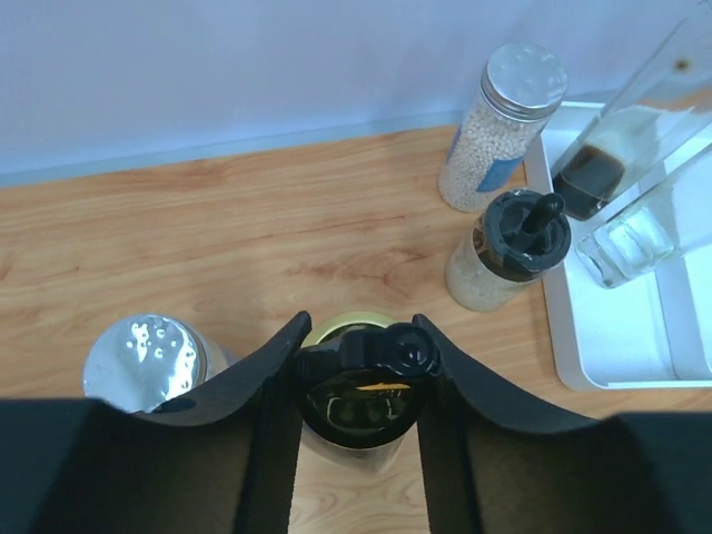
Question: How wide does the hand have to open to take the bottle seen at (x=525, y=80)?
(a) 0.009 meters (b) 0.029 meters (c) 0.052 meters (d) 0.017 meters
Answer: (c) 0.052 meters

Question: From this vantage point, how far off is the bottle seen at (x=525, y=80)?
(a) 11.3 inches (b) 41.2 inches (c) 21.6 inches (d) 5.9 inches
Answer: (a) 11.3 inches

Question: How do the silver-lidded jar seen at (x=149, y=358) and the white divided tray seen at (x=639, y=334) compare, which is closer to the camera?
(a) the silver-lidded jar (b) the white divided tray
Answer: (a) the silver-lidded jar

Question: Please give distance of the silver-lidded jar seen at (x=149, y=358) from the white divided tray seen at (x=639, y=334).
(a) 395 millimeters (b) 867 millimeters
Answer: (a) 395 millimeters

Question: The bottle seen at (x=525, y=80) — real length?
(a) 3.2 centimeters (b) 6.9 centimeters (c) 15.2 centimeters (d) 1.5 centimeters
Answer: (c) 15.2 centimeters

